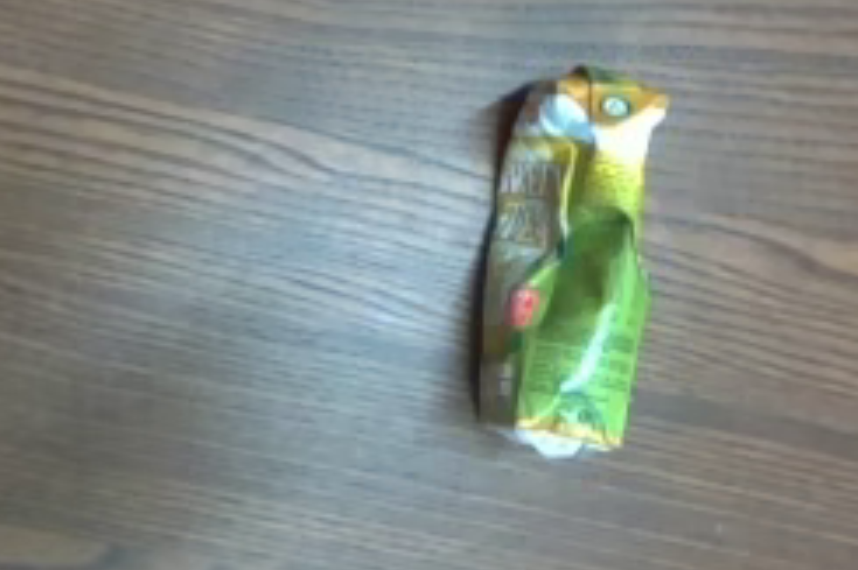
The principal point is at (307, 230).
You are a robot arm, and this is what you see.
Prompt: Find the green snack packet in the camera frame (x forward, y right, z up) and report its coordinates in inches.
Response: (15.3, 3.4, -0.9)

